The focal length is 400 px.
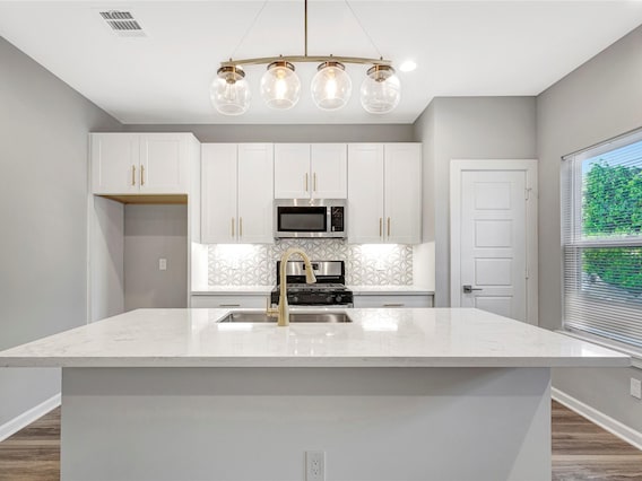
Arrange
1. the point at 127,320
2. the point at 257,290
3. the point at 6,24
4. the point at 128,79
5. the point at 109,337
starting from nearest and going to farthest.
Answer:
the point at 109,337
the point at 127,320
the point at 6,24
the point at 128,79
the point at 257,290

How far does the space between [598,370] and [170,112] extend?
4.33 m

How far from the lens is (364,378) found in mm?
1592

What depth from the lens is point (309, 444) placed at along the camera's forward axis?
1.59 meters

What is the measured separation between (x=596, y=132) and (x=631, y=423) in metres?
2.01

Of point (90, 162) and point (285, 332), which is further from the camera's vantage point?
point (90, 162)

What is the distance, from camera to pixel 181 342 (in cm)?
150

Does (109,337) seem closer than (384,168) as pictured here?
Yes

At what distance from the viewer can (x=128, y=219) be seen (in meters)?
4.27

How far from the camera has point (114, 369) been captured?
155 centimetres

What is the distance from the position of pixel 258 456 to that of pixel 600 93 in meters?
3.25

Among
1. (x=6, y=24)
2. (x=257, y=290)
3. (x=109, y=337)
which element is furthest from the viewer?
(x=257, y=290)

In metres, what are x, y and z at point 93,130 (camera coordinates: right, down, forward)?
(-2.18, -1.05, 3.72)

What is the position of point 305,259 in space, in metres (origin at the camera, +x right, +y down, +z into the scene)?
(-0.07, 0.09, 1.81)

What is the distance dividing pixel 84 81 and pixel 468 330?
3472 mm

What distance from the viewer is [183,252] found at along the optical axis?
4286mm

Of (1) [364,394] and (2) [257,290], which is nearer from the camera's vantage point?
(1) [364,394]

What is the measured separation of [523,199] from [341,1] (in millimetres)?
2447

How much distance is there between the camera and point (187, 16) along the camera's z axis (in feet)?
7.84

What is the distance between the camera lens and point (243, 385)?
157 cm

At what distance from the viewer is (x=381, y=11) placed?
2.40 m

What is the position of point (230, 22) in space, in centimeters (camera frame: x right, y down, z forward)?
(-57, -136, 246)

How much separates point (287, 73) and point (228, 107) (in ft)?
1.05
